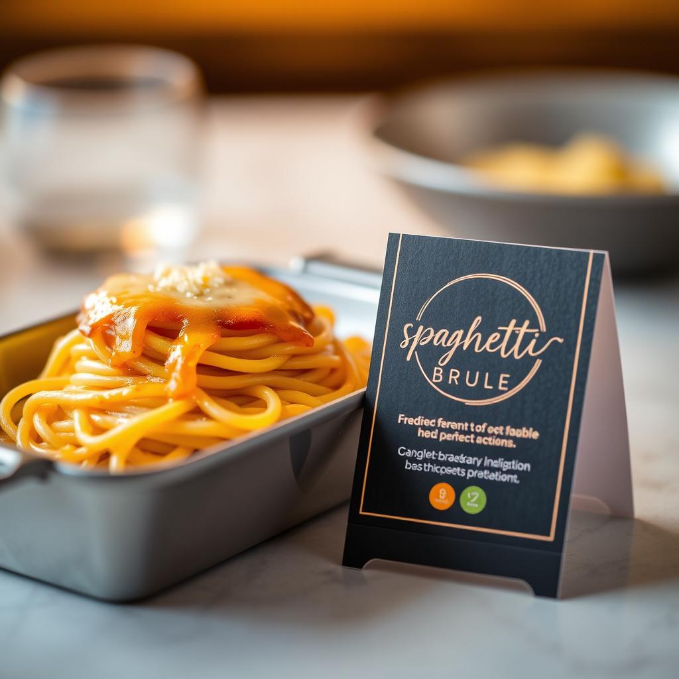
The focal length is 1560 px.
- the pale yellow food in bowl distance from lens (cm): 87
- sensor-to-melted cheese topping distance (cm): 55
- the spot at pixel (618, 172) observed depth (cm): 84
